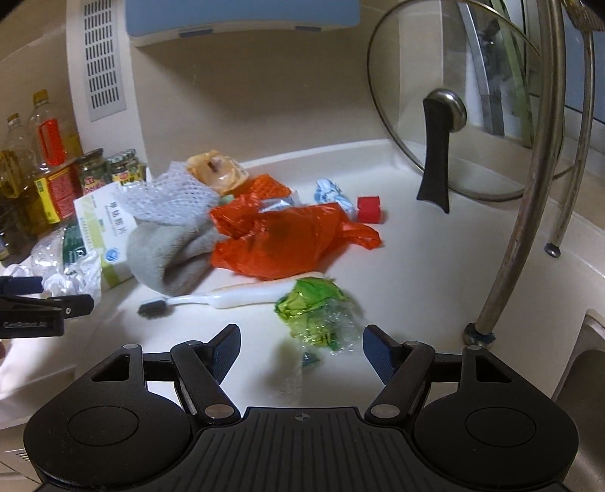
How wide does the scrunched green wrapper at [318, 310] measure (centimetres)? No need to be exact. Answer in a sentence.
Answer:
To grasp the scrunched green wrapper at [318, 310], the gripper must open about 6 cm.
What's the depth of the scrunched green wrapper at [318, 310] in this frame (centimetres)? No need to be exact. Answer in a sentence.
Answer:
The scrunched green wrapper at [318, 310] is at a depth of 20 cm.
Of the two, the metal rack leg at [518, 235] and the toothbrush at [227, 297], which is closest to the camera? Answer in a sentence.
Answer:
From the camera's viewpoint, the closer of the metal rack leg at [518, 235] and the toothbrush at [227, 297] is the metal rack leg.
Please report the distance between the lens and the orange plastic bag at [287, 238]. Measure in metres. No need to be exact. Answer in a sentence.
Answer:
In camera coordinates, the orange plastic bag at [287, 238] has a depth of 0.24 m.
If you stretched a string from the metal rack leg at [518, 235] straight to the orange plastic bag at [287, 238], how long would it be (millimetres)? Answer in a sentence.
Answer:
Measured point to point, the metal rack leg at [518, 235] and the orange plastic bag at [287, 238] are 180 mm apart.
